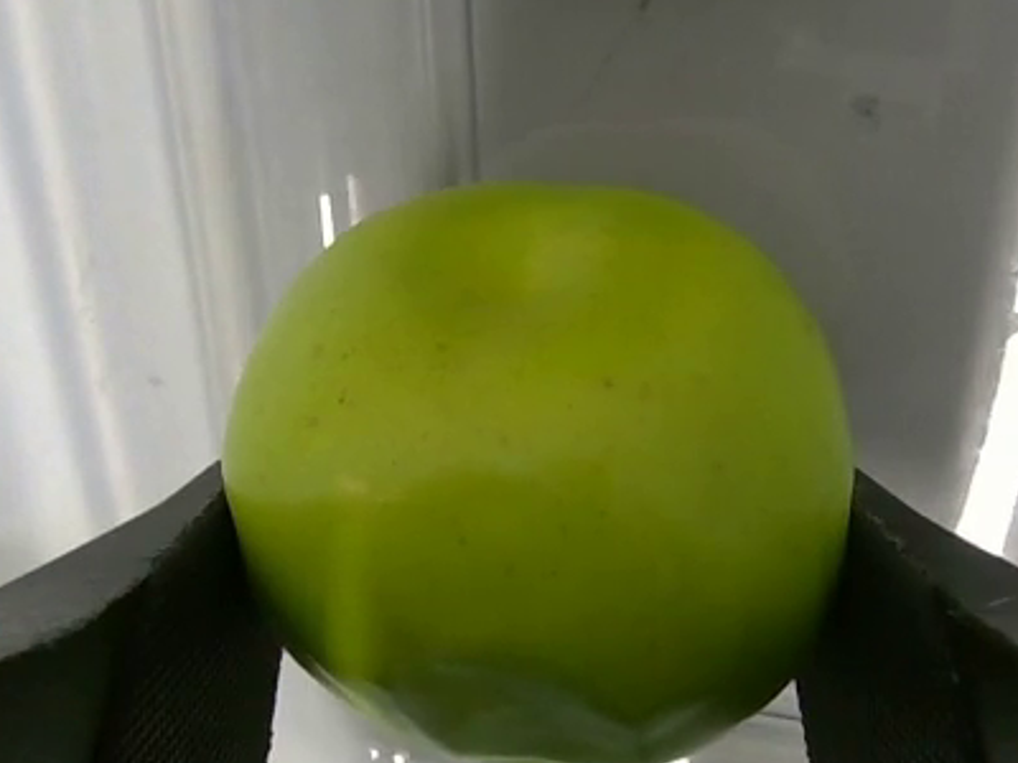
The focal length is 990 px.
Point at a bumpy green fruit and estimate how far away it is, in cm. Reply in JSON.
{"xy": [540, 471], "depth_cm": 9.9}
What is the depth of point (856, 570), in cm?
11.3
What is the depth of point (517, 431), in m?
0.099
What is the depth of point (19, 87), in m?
0.194
